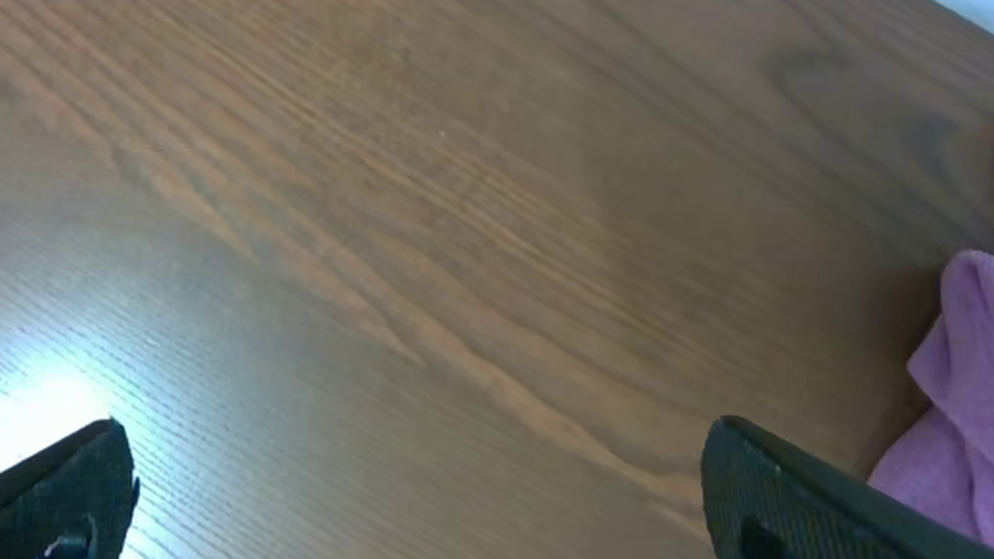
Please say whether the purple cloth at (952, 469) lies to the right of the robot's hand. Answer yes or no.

yes

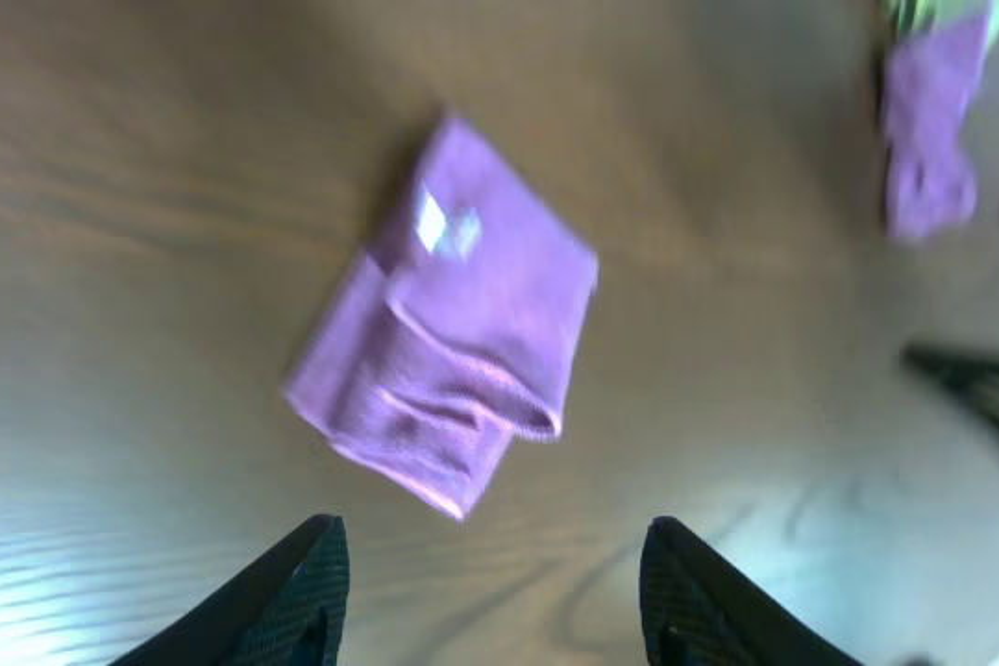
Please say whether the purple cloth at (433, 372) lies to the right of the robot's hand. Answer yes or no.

no

